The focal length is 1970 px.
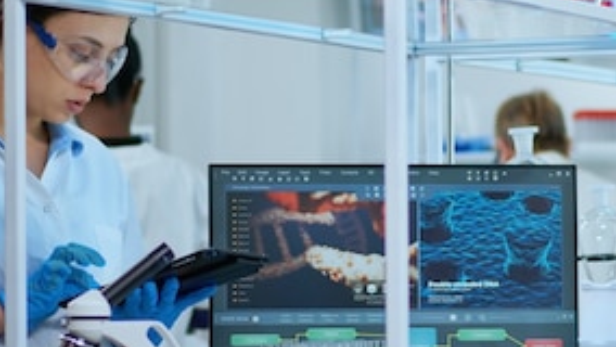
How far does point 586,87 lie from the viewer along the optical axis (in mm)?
6414

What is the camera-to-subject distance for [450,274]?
2.77m

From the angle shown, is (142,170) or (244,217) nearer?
(244,217)

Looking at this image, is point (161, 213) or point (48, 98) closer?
point (48, 98)

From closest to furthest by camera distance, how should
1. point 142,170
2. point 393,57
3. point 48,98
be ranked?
point 393,57
point 48,98
point 142,170

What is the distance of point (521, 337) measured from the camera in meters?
2.78

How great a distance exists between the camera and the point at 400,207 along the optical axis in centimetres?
213

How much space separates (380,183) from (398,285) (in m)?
0.64

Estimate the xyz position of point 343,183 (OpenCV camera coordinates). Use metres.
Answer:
(0.05, 0.01, 2.75)

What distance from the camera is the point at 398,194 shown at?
213 cm

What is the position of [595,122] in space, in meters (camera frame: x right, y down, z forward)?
(0.91, -0.16, 6.24)

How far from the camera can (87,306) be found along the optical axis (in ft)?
7.72

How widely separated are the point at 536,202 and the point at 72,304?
0.77m

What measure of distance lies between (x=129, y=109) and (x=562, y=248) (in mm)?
2118

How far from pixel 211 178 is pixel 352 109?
3871 mm

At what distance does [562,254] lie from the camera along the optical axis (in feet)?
9.19

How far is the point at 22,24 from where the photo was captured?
241 cm

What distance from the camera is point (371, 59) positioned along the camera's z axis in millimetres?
6725

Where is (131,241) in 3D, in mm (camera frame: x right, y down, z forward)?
(-276, 107, 3078)

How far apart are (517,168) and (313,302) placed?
0.35 m

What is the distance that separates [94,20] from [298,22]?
0.39 metres

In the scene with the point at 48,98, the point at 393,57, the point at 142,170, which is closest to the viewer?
the point at 393,57
